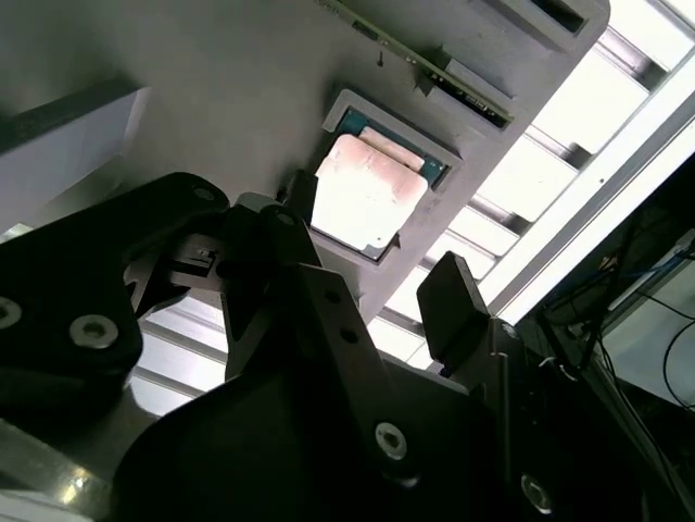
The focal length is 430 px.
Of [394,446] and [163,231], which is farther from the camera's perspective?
[163,231]

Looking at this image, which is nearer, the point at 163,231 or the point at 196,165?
the point at 163,231

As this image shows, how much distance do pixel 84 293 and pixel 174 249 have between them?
0.105 ft

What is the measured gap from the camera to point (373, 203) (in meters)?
0.181

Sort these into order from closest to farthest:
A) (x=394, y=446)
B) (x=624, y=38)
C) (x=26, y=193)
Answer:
(x=394, y=446)
(x=26, y=193)
(x=624, y=38)

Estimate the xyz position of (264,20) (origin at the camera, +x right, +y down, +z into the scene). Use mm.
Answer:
(-30, -88, 159)

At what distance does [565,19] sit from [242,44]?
0.373 ft

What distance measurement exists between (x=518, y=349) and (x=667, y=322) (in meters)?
1.310

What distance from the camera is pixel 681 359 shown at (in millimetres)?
1210

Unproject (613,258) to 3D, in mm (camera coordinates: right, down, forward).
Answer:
(728, 2, 1163)

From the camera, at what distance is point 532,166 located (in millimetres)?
194

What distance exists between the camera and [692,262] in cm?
102.9

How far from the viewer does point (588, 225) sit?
208 millimetres

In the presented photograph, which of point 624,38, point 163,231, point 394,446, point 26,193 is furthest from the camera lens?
point 624,38

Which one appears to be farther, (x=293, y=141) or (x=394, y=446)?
(x=293, y=141)

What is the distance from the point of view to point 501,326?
0.400ft

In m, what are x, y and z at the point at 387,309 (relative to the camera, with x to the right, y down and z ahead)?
(0.023, 0.029, 0.242)

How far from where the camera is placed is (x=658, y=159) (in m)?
0.190

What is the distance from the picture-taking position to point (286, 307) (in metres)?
0.092

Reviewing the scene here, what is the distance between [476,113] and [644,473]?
11.7 centimetres

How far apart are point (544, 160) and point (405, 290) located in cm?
9.3

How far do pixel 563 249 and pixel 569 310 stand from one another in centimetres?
115.3

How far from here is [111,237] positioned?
0.272 ft
